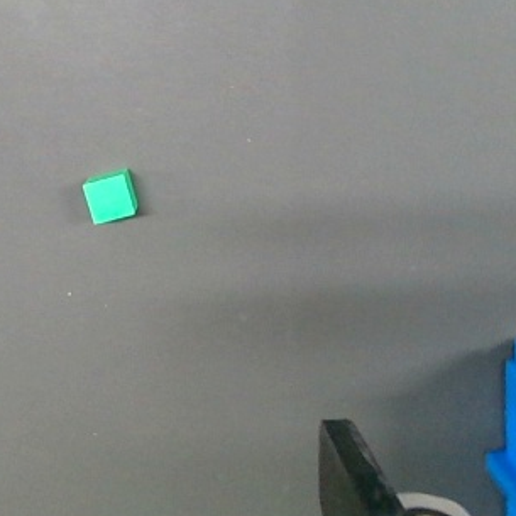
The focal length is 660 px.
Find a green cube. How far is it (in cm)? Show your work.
Pixel: (110, 193)
Endpoints: (88, 202), (134, 191)
Size in the image = √((134 - 88)² + (202 - 191)²) = 47 px
Actual size ≈ 4.1 cm
Depth = focal length × actual size / size in the image = 660 × 4.1 / 47 = 57.6 cm
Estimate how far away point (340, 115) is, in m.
0.559
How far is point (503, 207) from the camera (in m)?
0.572
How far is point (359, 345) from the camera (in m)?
0.605
